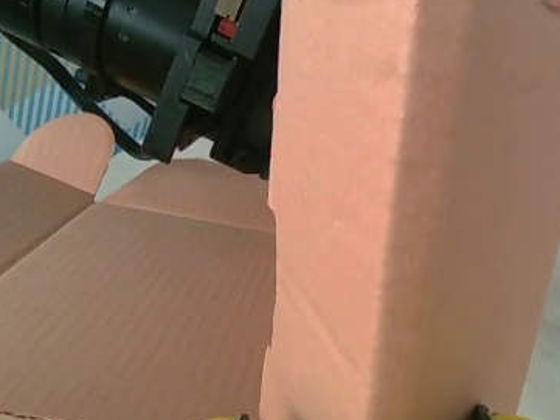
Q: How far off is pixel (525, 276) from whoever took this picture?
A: It's about 0.085 m away.
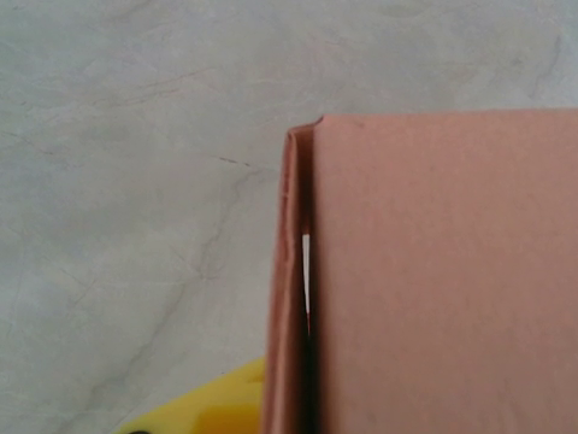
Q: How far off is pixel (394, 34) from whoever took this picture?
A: It's about 0.349 m away.
